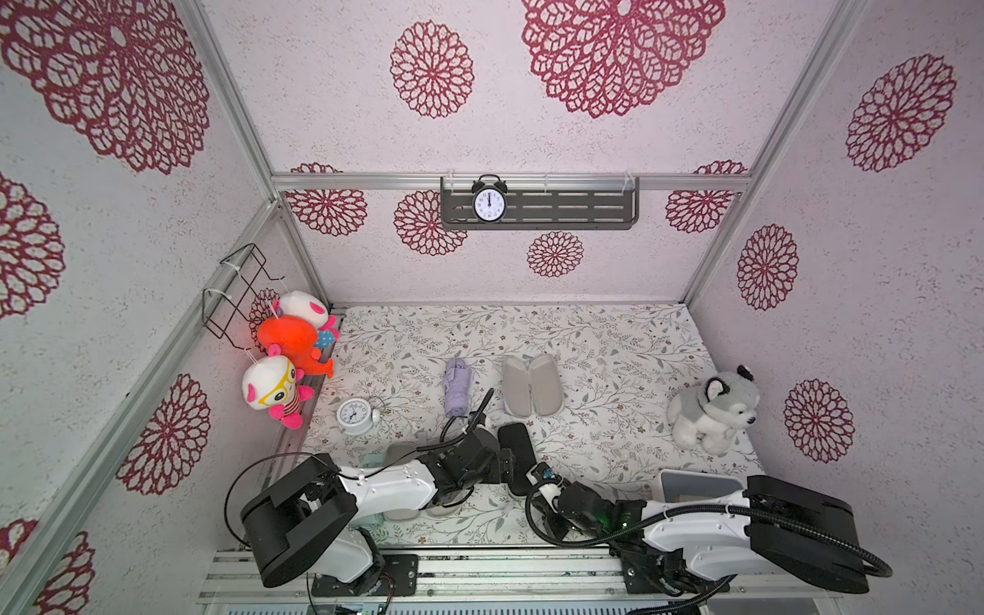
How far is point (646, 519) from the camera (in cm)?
60.6
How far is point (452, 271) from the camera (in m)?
1.182
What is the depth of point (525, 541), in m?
0.802
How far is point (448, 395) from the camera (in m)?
0.993
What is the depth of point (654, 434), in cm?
95.7
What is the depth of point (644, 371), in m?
1.080
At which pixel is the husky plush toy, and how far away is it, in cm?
(705, 417), 86.0 cm
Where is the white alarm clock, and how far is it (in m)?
(355, 416), 0.947 m
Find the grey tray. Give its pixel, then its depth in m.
(670, 483), 0.820 m
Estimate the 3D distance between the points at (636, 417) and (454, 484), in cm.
55.3
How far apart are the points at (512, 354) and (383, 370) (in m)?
0.371
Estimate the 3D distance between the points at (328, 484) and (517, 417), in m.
0.551
